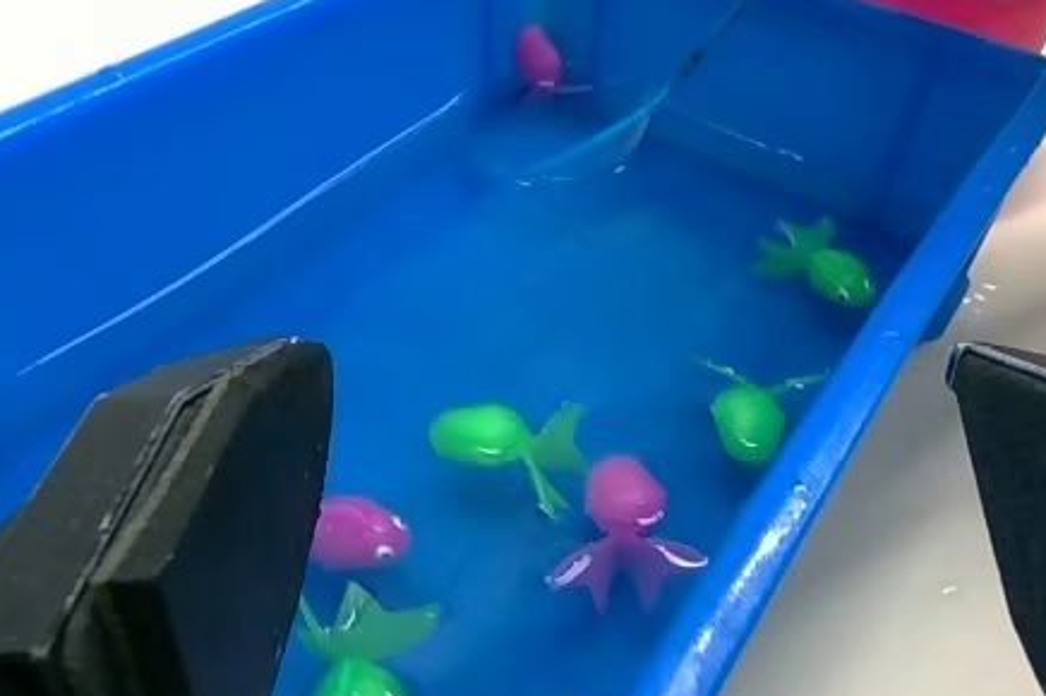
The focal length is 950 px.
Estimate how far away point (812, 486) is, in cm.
16.3
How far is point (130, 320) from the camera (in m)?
0.237
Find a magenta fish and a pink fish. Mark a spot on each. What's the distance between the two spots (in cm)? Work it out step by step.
Magenta fish: pixel (627, 500), depth ≈ 21.0 cm
Pink fish: pixel (361, 536), depth ≈ 19.9 cm
Gap in the image plane ≈ 5.7 cm
Depth gap = 21.0 - 19.9 = 1.1 cm
Straight-line distance = sqrt(gap in the image plane^2 + depth gap^2) = sqrt(5.7^2 + 1.1^2) = 5.8 cm
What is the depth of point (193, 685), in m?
0.061
